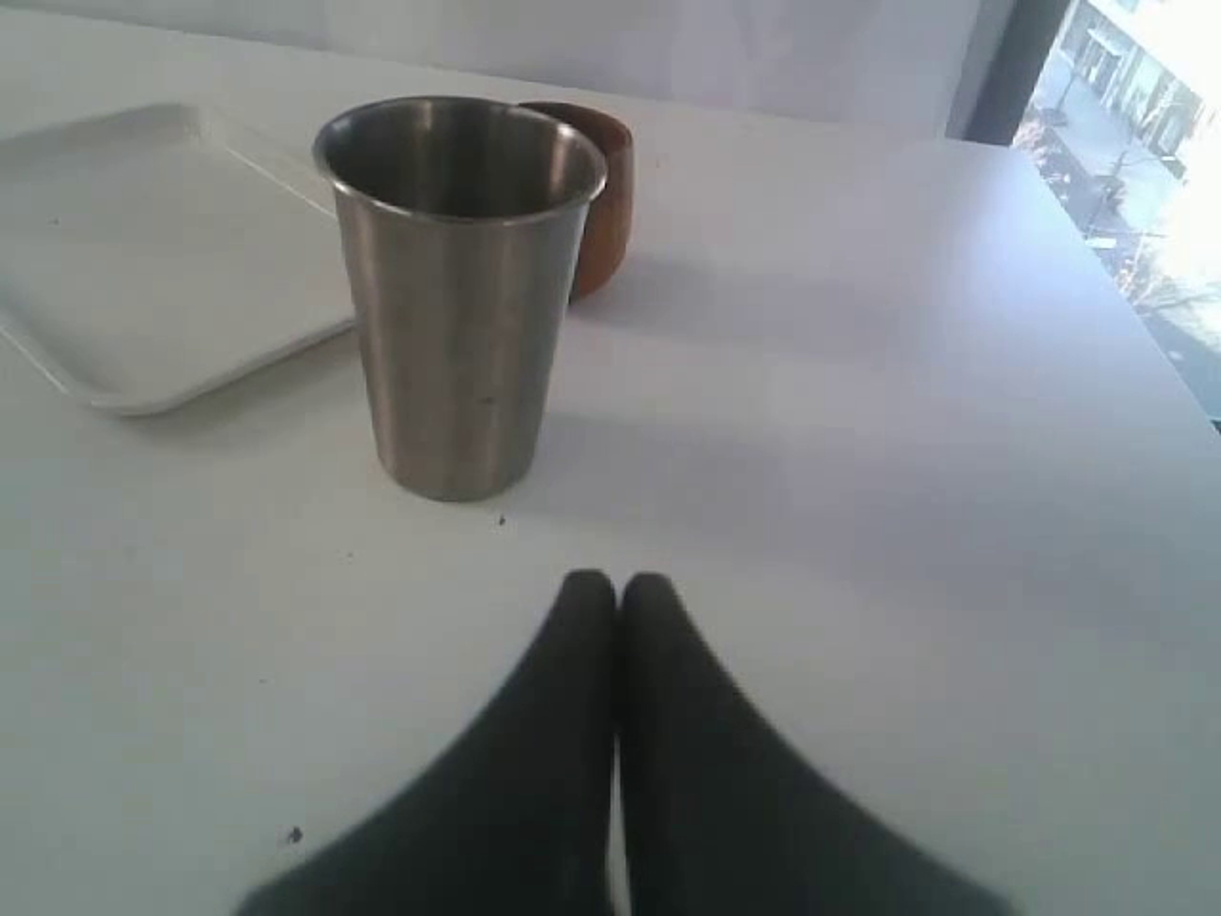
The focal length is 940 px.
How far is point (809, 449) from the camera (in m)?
0.397
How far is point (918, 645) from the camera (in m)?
0.318
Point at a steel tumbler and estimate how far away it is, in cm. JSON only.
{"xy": [464, 287], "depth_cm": 26.6}
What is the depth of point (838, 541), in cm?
35.4
